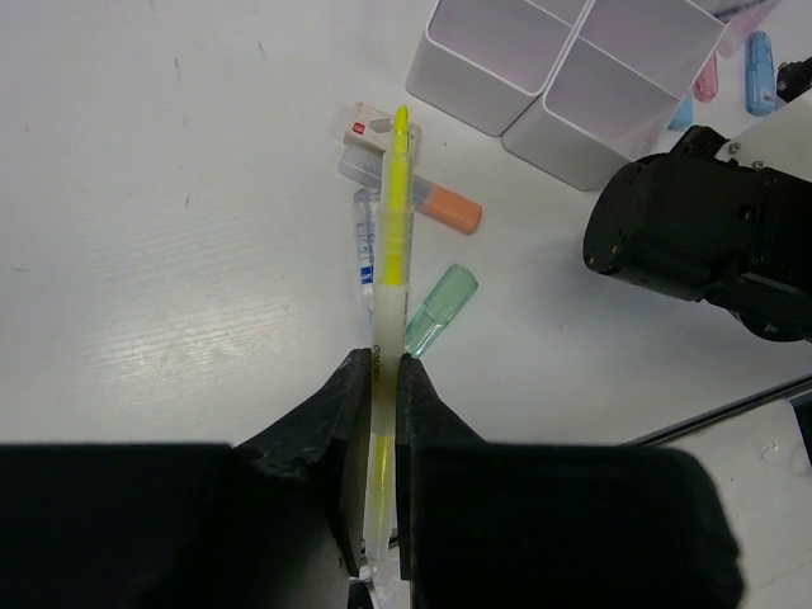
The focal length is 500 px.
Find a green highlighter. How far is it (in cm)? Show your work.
Pixel: (440, 308)
Opposite edges: (423, 300), (450, 321)
Size in pixels = √((450 - 423)² + (321 - 300)²) = 34 px
Actual size ≈ 2.7 cm
Distance from the camera = focal length × actual size / size in pixels = 500 × 2.7 / 34 = 39.7 cm
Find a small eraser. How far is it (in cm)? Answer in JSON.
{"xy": [368, 123], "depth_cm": 38.0}
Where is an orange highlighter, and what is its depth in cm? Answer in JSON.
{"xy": [444, 209], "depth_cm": 38.6}
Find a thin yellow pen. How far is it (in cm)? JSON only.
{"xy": [392, 216], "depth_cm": 13.0}
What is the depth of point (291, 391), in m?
0.36
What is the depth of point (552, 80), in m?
0.34
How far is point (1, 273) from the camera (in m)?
0.33
